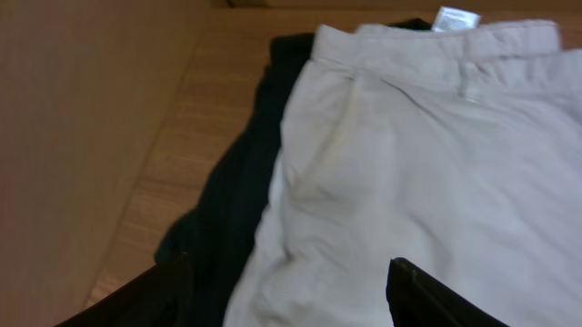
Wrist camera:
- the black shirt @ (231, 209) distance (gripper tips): 19.0 cm
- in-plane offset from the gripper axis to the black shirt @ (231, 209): left 5.6 cm, then down 8.7 cm
